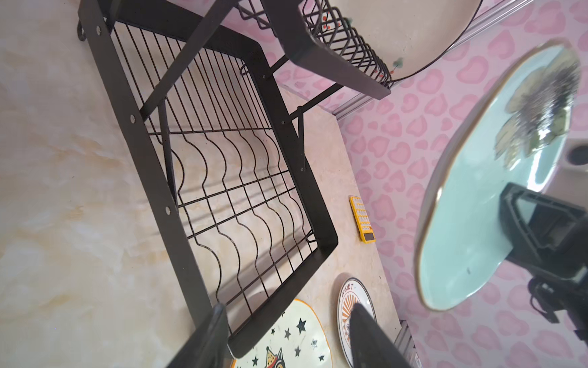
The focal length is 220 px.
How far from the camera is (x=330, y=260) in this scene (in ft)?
1.713

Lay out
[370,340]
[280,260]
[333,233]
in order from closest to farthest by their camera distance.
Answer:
1. [370,340]
2. [280,260]
3. [333,233]

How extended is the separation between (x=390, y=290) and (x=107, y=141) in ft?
2.853

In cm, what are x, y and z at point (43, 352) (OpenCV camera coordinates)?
(-20.1, 12.6, 17.1)

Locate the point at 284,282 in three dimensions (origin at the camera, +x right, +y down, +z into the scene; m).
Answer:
(-0.017, 0.151, 0.366)

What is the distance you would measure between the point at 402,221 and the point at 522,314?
1.160 feet

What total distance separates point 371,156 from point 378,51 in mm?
545

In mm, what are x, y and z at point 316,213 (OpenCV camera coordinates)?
(45, 56, 453)

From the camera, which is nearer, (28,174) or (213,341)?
(213,341)

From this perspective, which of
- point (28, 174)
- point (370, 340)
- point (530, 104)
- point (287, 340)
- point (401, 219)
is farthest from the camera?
point (401, 219)

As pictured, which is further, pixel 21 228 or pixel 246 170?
pixel 246 170

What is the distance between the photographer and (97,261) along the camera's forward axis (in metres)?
0.213

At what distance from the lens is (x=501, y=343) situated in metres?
0.627

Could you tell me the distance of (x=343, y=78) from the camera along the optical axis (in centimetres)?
19.6

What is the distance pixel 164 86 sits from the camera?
0.196 metres

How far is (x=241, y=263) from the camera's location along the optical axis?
33.8 centimetres

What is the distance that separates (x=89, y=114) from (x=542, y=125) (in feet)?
1.433

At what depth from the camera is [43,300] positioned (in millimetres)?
179

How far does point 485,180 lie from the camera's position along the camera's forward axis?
18.6cm

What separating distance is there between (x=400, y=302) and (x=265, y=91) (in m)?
0.769

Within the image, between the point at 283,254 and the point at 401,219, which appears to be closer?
the point at 283,254

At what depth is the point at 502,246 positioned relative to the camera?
0.232 m

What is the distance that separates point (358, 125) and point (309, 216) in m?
0.539
